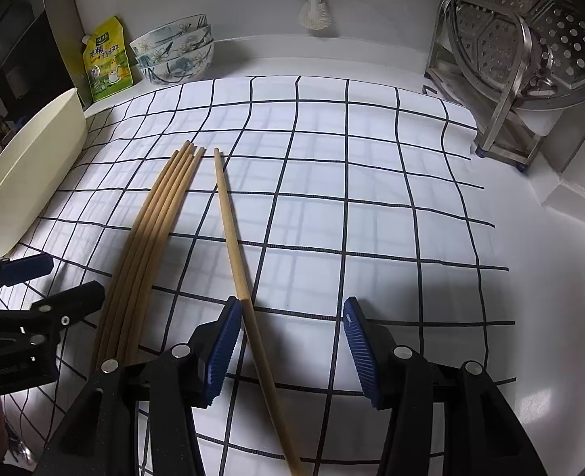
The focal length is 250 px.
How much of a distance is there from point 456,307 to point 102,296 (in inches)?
8.39

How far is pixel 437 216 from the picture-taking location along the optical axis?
153 mm

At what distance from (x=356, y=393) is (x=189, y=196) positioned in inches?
6.65

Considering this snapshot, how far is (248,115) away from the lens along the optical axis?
0.224 meters

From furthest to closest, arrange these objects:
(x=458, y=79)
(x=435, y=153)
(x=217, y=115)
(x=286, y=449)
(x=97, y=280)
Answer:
(x=458, y=79) → (x=217, y=115) → (x=435, y=153) → (x=97, y=280) → (x=286, y=449)

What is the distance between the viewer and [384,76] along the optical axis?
290 mm

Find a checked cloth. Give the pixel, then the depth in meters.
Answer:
(372, 214), 0.157 meters

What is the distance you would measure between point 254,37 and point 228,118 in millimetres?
227

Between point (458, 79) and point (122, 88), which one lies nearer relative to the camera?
point (458, 79)

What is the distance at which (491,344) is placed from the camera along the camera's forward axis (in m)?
0.104

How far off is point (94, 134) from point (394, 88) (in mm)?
389

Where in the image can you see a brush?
(315, 12)

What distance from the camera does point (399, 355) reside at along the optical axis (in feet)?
0.234

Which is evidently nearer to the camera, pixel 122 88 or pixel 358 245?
pixel 358 245

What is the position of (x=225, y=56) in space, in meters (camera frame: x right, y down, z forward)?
(-0.114, -0.314, 0.334)

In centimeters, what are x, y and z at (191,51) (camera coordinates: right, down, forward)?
(-13.1, -24.5, 23.8)

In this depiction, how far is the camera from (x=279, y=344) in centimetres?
11.9

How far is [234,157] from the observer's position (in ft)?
0.634

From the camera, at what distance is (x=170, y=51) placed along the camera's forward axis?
0.727 ft
